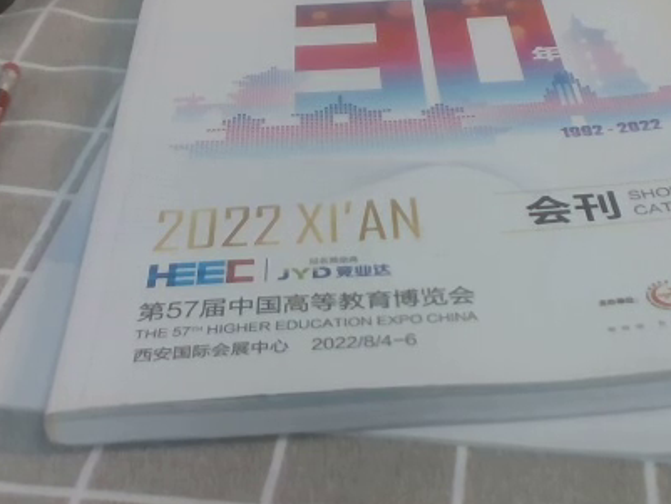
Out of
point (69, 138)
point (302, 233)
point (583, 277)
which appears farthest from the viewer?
point (69, 138)

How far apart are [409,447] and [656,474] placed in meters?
0.063

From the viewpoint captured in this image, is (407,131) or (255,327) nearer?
(255,327)

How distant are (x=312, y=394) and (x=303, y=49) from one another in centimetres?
16.7

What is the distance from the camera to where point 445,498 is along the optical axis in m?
0.249

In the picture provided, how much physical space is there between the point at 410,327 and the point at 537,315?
3.5 cm

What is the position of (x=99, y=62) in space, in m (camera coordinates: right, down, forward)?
(-0.094, -0.076, 0.414)

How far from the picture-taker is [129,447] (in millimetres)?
269

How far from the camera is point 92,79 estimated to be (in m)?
0.406

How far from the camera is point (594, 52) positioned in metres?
0.366

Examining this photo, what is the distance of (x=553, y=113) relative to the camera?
34.1 cm

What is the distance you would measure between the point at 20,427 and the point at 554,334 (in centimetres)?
14.5

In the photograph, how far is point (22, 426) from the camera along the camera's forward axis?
0.908ft

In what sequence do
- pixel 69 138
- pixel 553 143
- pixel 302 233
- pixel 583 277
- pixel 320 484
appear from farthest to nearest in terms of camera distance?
pixel 69 138
pixel 553 143
pixel 302 233
pixel 583 277
pixel 320 484

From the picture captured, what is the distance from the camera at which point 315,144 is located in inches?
13.24

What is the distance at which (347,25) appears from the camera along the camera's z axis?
393 mm

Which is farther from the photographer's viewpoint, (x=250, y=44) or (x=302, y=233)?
(x=250, y=44)

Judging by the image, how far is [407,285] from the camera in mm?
283

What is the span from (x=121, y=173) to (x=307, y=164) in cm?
6.0

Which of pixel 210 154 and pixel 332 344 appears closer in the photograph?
pixel 332 344

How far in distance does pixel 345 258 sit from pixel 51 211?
112 millimetres

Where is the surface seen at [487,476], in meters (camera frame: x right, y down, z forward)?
(0.039, 0.057, 0.253)

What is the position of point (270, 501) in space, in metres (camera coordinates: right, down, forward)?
(-0.016, 0.063, 0.253)
